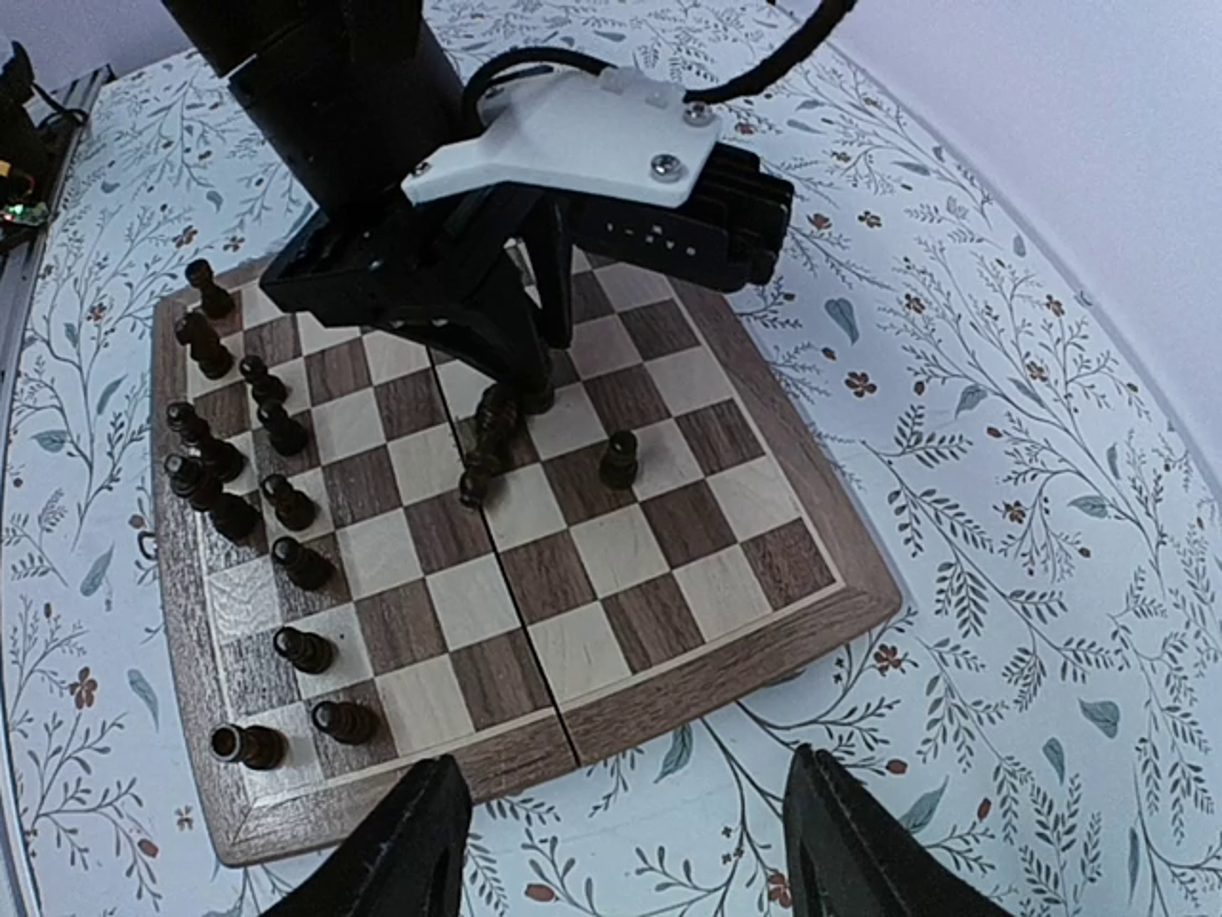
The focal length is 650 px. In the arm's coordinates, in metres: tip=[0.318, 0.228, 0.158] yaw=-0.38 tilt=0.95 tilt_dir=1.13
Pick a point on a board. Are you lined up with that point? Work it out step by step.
Board: at (524, 639)
Going straight down, the gripper lands at: (588, 785)
Gap right in the picture ≈ -0.024 m
Gap up in the picture ≈ 0.052 m
Picture right, in the arm's axes = (cos(yaw), sin(yaw)) = (cos(-0.38), sin(-0.38)) = (0.929, -0.371)
Picture up, in the arm's axes = (-sin(yaw), cos(yaw)) = (0.371, 0.929)
Move = gap right × picture right + gap up × picture up = -0.024 × (0.929, -0.371) + 0.052 × (0.371, 0.929) = (-0.003, 0.057) m
New position = tip + move = (0.318, 0.228) + (-0.003, 0.057) = (0.315, 0.285) m
Distance to move = √((-0.003)² + 0.057²) = 0.057 m
Lined up (within 0.02 m)? 0.057 ≥ 0.02, so no
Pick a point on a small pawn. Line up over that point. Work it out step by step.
Small pawn: at (350, 725)
Going straight down, the gripper lands at: (588, 785)
Gap right in the picture ≈ -0.082 m
Gap up in the picture ≈ 0.016 m
Picture right, in the arm's axes = (cos(yaw), sin(yaw)) = (cos(-0.38), sin(-0.38)) = (0.929, -0.371)
Picture up, in the arm's axes = (-sin(yaw), cos(yaw)) = (0.371, 0.929)
Move = gap right × picture right + gap up × picture up = -0.082 × (0.929, -0.371) + 0.016 × (0.371, 0.929) = (-0.070, 0.045) m
New position = tip + move = (0.318, 0.228) + (-0.070, 0.045) = (0.248, 0.273) m
Distance to move = √((-0.070)² + 0.045²) = 0.083 m
Lined up already (within 0.02 m)? 0.083 ≥ 0.02, so no
